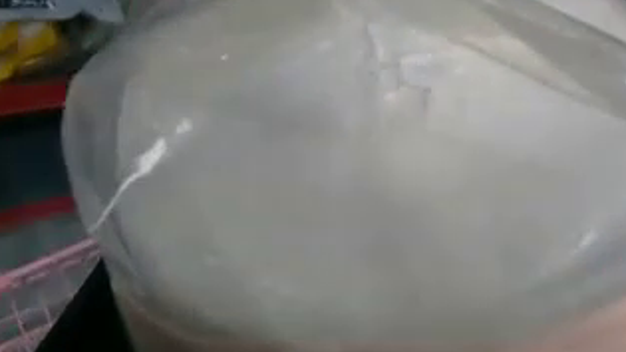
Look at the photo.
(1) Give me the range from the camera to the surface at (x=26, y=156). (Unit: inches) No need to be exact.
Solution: 43 inches
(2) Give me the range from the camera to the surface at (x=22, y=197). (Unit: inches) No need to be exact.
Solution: 43 inches
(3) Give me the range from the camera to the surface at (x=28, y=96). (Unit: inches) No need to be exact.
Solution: 30 inches
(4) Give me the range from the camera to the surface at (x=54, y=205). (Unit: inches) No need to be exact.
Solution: 44 inches
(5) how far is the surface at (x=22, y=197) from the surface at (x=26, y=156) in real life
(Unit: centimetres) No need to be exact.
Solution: 7 centimetres
